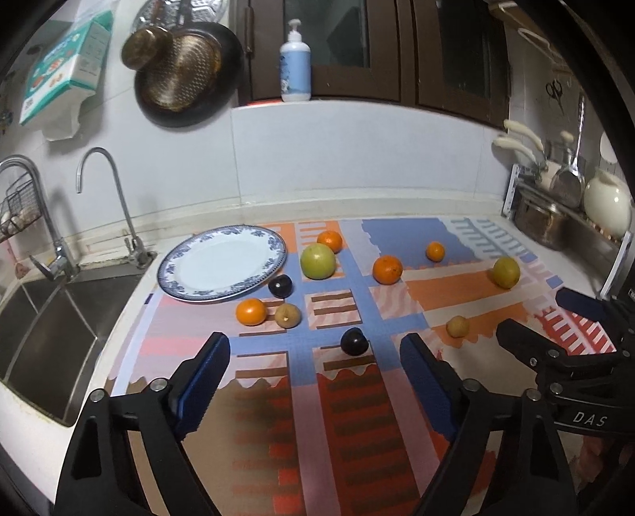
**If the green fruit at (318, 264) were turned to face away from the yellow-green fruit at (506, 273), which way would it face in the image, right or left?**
left

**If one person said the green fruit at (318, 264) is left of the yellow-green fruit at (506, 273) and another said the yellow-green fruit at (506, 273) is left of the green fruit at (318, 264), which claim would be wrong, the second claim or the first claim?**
the second claim

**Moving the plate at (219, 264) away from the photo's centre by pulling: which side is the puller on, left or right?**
left

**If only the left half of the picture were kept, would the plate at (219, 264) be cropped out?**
no

